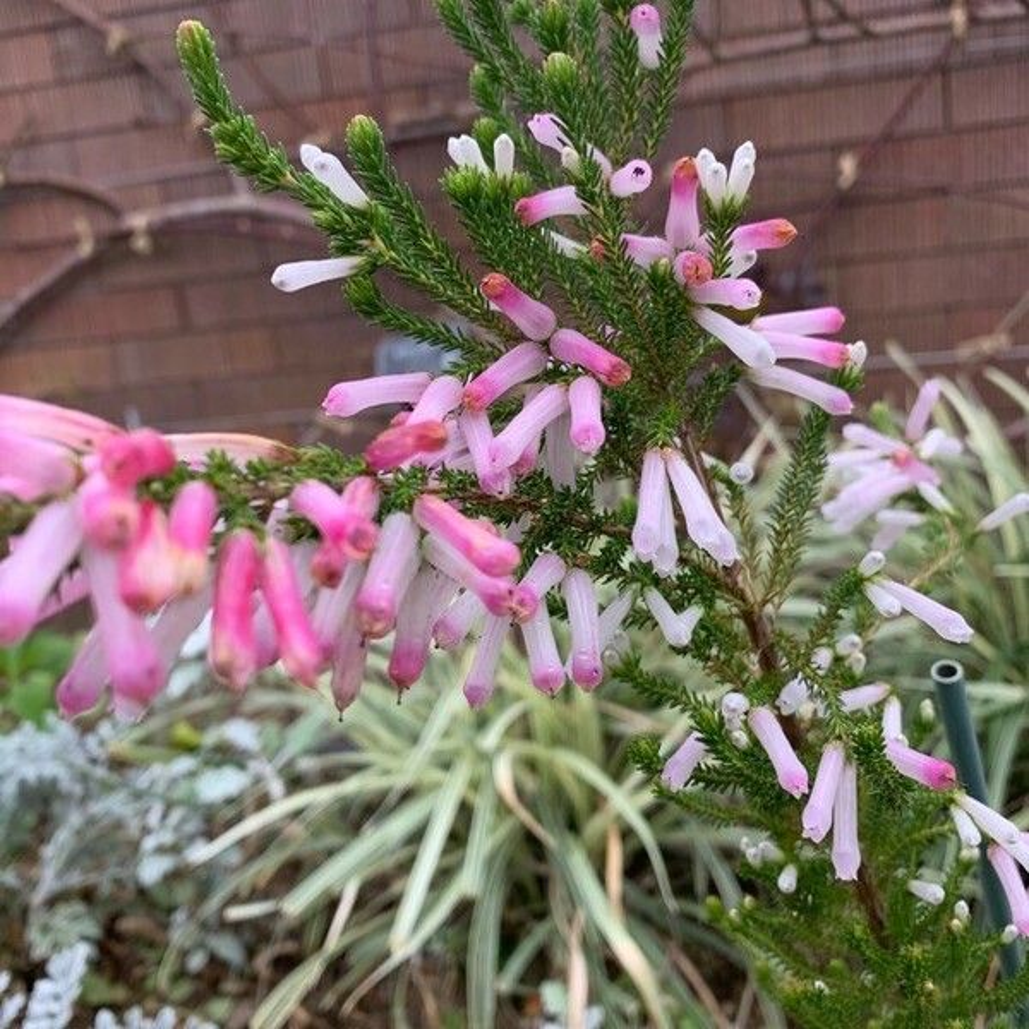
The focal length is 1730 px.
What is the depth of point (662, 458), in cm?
34.9
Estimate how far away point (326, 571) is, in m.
0.29
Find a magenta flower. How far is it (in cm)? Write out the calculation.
Position in the image: (235, 611)
Edges: (232, 686), (239, 530)
Size in the image = sqrt((239 - 232)^2 + (686 - 530)^2) = 156 px
Actual size: about 2.6 cm
Depth = focal length * actual size / size in the image = 1730 * 2.6 / 156 = 28.8 cm
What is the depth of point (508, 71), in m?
0.40
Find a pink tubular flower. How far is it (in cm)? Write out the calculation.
Position in the image: (122, 638)
Edges: (91, 547), (143, 710)
Size in the image = sqrt((143 - 91)^2 + (710 - 547)^2) = 171 px
Actual size: about 2.8 cm
Depth = focal length * actual size / size in the image = 1730 * 2.8 / 171 = 28.3 cm
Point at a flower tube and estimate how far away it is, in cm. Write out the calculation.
Position in the image: (388, 575)
Edges: (371, 637), (407, 515)
Size in the image = sqrt((407 - 371)^2 + (637 - 515)^2) = 127 px
Actual size: about 2.2 cm
Depth = focal length * actual size / size in the image = 1730 * 2.2 / 127 = 30.0 cm
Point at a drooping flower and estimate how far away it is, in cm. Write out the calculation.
Position in the image: (846, 825)
Edges: (844, 880), (848, 762)
Size in the image = sqrt((848 - 844)^2 + (880 - 762)^2) = 118 px
Actual size: about 2.5 cm
Depth = focal length * actual size / size in the image = 1730 * 2.5 / 118 = 36.7 cm
